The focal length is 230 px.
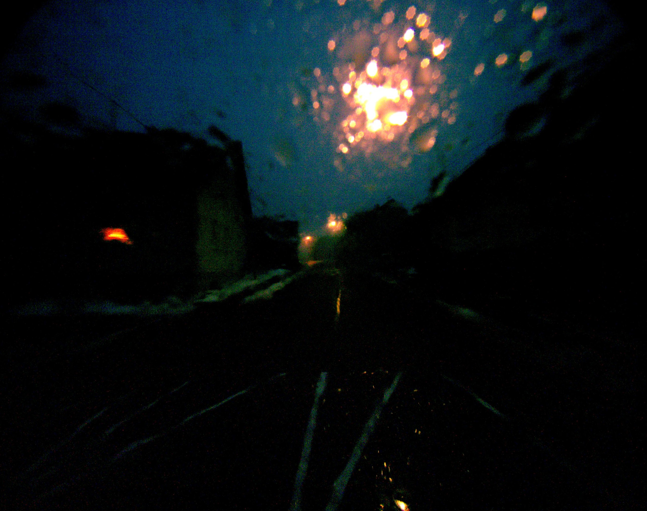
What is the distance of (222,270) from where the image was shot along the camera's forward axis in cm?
1238

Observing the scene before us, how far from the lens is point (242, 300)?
921 cm

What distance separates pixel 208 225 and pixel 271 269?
1087 cm

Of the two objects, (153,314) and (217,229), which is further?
(217,229)

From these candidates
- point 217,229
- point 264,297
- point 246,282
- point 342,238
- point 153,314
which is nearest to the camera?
point 153,314

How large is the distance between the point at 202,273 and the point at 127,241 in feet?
9.03

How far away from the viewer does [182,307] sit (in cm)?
784

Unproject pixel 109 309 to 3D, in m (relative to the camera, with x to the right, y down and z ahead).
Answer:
(-6.27, 1.49, 6.63)

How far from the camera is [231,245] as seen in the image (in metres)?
14.2

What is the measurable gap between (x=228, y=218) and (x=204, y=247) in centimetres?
436

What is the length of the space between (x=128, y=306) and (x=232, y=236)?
737cm

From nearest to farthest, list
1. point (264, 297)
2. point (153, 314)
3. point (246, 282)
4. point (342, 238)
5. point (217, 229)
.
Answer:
point (153, 314)
point (264, 297)
point (217, 229)
point (246, 282)
point (342, 238)

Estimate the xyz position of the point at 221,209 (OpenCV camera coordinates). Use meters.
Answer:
(-5.52, -2.55, 12.10)

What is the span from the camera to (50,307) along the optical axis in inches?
257

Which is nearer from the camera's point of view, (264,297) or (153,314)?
(153,314)

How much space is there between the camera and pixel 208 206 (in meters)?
10.1

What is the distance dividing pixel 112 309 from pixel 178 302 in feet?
6.06

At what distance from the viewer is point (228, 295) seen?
9.82 metres

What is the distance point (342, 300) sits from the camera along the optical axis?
8613 millimetres

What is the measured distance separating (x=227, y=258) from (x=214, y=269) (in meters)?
2.38

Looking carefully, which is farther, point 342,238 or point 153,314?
point 342,238

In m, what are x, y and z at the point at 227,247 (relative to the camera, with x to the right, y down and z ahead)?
(-5.91, -0.61, 13.76)

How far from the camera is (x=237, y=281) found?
14981mm
